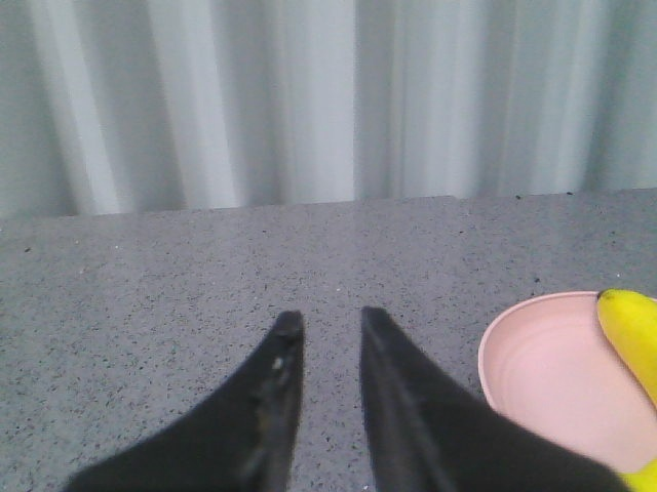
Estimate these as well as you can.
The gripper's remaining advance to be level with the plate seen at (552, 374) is 7.4 inches.
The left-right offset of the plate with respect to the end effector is 6.0 inches right.
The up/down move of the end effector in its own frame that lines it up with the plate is 5.6 inches down.
